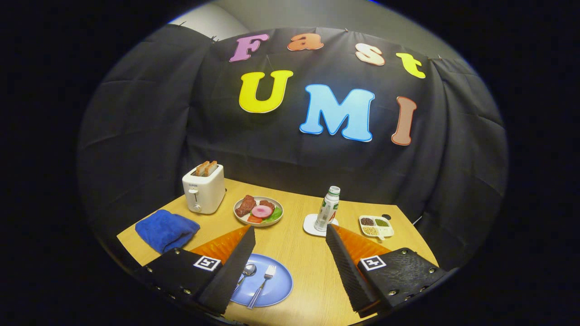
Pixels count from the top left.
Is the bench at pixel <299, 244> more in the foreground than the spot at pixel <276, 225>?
Yes.
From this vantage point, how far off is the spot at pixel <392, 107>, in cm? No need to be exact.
57cm.
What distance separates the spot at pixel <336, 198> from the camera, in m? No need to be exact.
Around 0.46m.
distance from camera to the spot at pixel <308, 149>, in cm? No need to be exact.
Roughly 70cm from the viewpoint.
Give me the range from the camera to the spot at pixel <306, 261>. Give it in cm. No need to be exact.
34cm, roughly.
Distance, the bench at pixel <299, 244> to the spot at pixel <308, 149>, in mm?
Roughly 486mm.
